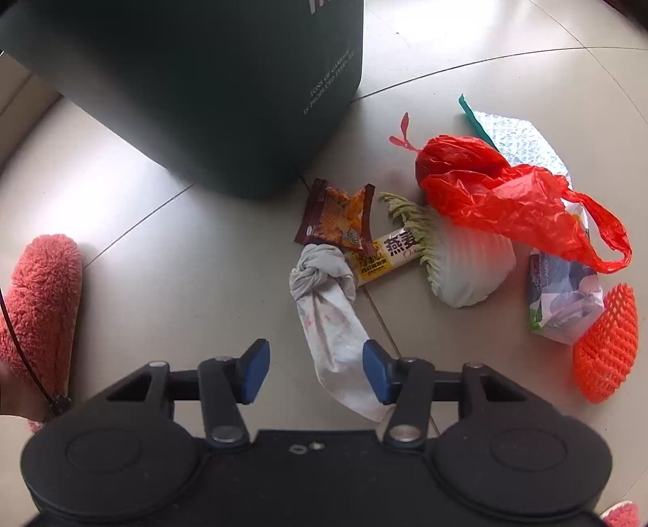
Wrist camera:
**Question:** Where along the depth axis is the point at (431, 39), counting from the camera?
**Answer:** ~278 mm.

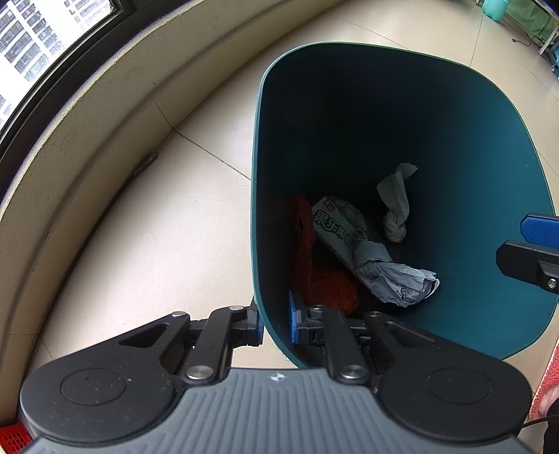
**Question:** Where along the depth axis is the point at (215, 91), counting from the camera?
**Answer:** ~541 mm.

